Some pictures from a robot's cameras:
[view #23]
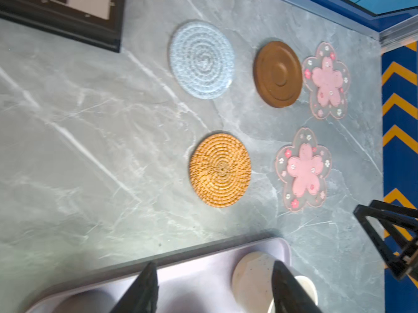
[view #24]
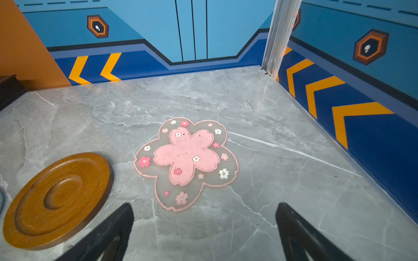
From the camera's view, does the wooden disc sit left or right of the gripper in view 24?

left

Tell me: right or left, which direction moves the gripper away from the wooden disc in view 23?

left

